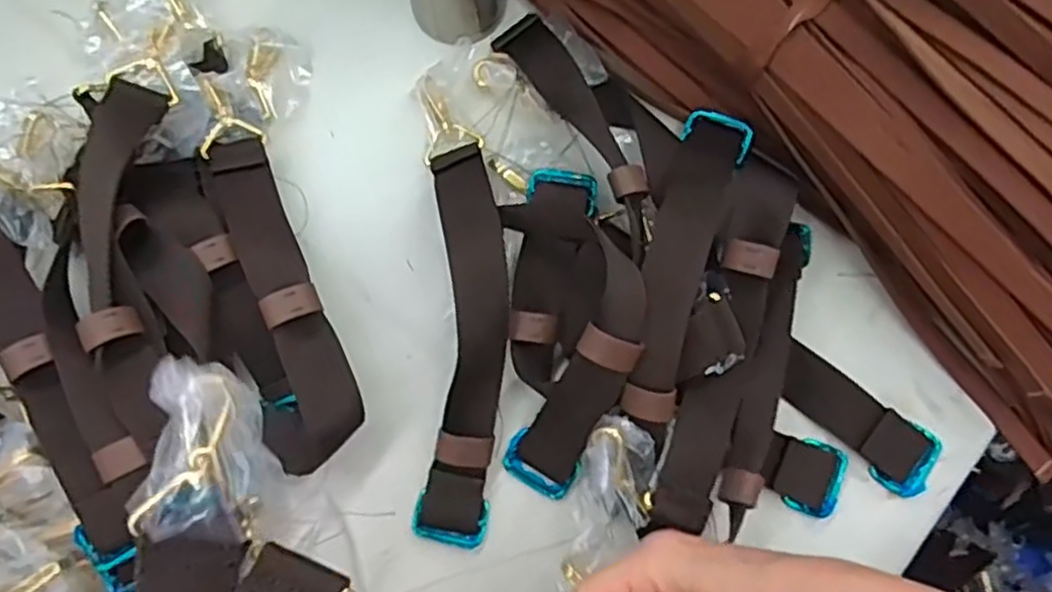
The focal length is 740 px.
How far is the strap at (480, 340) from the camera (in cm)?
45.7
